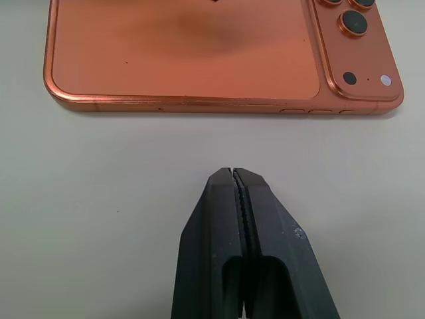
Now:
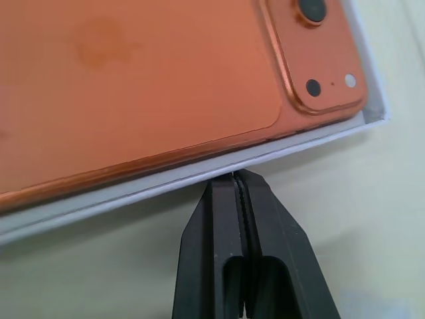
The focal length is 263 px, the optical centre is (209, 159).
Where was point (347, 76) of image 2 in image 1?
moved
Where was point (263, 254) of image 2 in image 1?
on the gripper
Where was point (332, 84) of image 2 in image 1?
moved
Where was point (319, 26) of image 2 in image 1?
moved
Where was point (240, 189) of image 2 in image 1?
on the gripper
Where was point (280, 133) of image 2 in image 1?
moved
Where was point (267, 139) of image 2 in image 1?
moved
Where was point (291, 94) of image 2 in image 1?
moved
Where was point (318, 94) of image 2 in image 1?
moved
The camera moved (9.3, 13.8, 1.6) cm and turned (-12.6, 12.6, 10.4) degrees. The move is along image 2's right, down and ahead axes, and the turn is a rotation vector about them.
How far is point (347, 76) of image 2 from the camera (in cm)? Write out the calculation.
Match in image 1: it moved, so can't triangulate
Depth by eye ≈ 10.7 cm
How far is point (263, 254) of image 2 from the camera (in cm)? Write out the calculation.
Match in image 1: it moves with the camera, so can't triangulate
Depth by eye ≈ 5.8 cm
